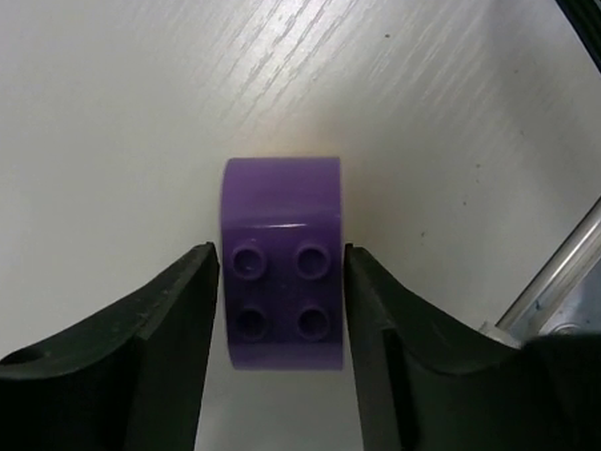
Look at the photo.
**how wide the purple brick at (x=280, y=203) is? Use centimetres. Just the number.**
3.1

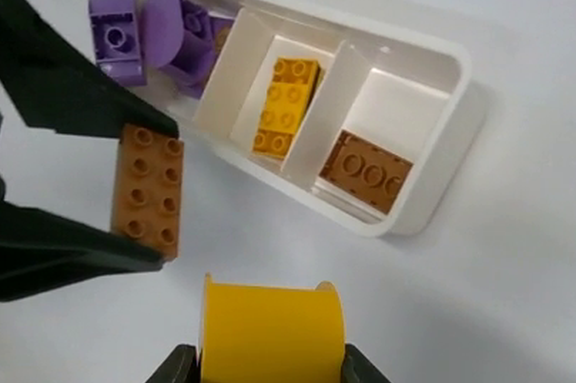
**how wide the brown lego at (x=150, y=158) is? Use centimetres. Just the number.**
3.1

